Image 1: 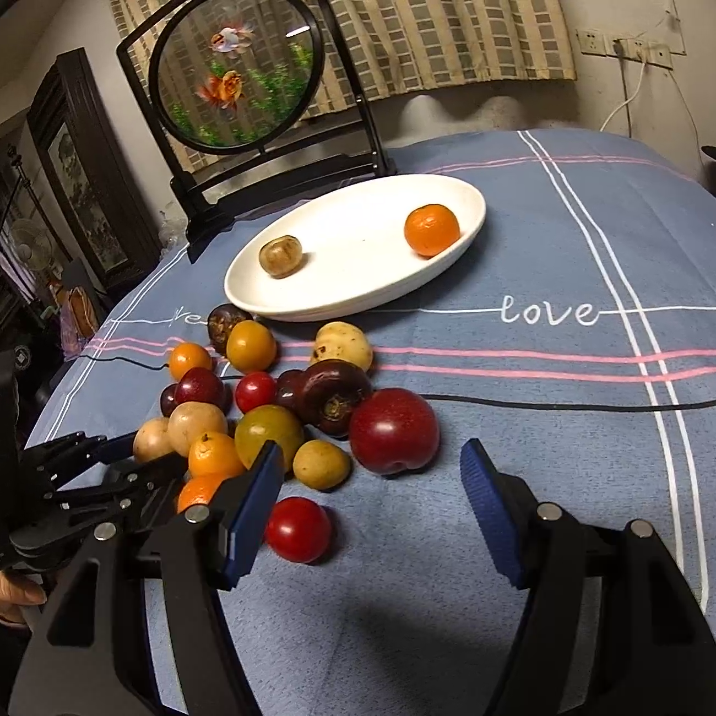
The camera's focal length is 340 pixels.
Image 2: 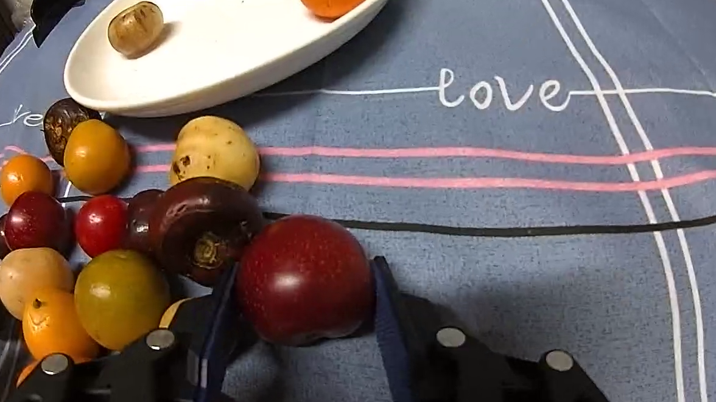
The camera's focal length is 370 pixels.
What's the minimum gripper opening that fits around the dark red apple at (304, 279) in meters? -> 0.039 meters
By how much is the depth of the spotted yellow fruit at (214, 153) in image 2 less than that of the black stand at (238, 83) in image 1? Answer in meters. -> 0.200 meters
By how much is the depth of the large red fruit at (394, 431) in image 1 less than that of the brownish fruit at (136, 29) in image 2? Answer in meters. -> 0.093 meters
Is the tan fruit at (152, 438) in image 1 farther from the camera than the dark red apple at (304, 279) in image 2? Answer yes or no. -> yes
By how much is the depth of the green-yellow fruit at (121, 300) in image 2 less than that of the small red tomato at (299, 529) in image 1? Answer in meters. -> 0.020 meters
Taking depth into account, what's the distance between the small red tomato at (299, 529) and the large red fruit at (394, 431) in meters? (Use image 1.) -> 0.060 meters
